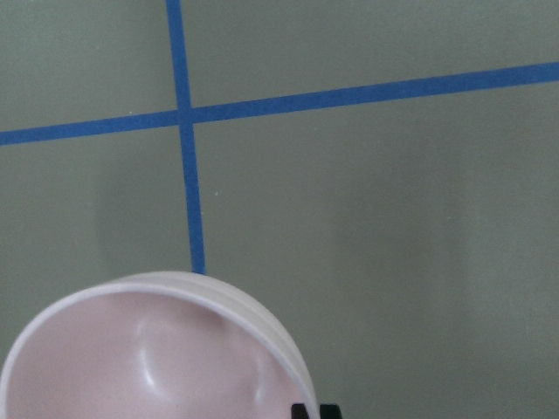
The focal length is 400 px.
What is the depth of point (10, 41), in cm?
28.9
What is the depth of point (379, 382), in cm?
24.7
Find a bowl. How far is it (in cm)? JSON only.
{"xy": [162, 345], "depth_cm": 19.3}
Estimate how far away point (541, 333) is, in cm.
22.4
